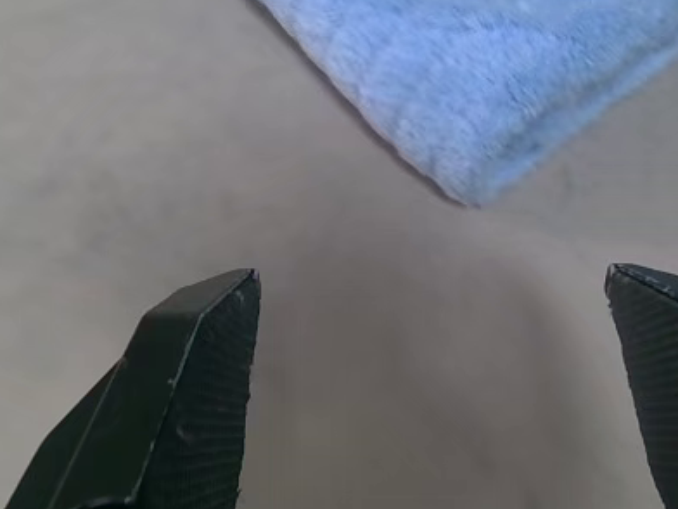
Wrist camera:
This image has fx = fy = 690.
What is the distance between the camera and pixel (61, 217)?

about 146 millimeters

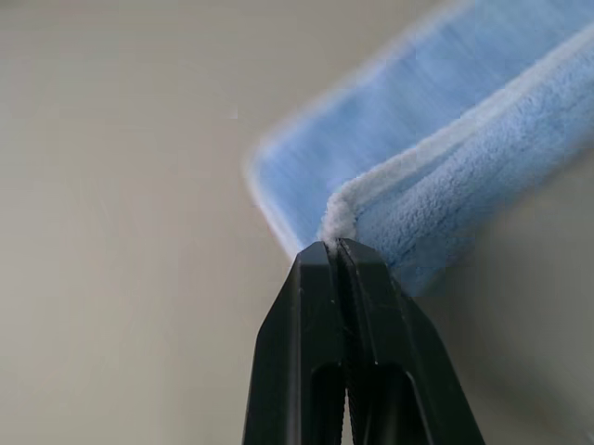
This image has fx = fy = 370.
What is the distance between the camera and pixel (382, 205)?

about 110 millimeters

